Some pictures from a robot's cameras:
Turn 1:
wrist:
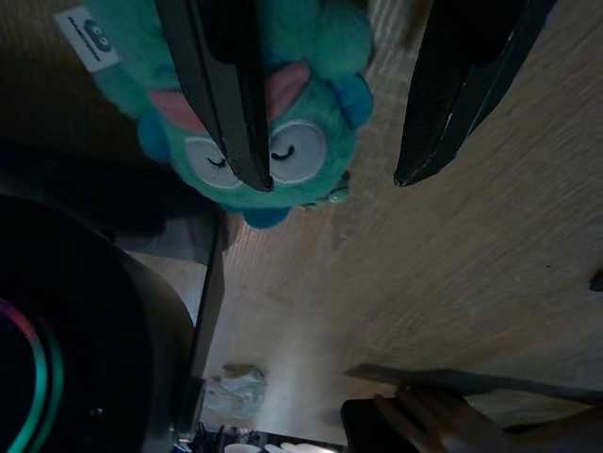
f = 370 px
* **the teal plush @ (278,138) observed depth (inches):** 4.6
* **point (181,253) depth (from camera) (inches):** 9.2
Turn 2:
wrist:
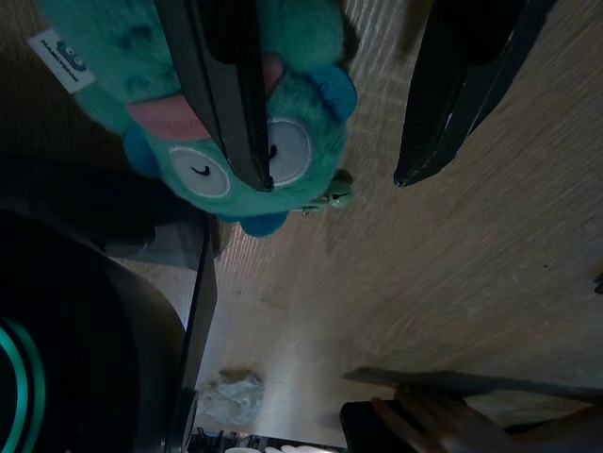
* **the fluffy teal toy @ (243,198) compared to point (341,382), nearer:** fluffy teal toy @ (243,198)
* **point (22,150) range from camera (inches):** 7.0
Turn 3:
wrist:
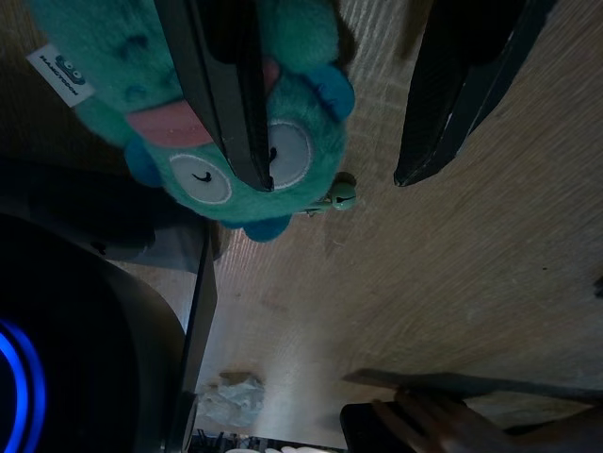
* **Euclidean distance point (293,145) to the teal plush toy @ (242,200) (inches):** 1.1
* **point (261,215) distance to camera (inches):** 5.6
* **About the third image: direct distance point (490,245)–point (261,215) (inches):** 5.3
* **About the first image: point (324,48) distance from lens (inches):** 4.1
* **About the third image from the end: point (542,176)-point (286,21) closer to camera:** point (286,21)
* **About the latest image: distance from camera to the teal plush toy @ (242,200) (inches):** 5.1
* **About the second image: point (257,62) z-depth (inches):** 3.2
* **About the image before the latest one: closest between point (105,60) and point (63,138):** point (105,60)
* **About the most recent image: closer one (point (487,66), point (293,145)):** point (487,66)
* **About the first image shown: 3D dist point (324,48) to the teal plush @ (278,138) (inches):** 1.1
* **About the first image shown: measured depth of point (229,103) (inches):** 3.0
